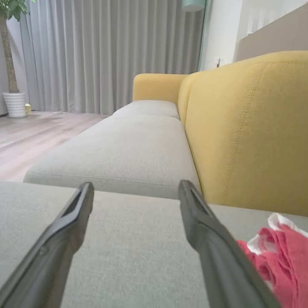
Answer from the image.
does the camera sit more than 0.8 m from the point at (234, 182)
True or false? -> false
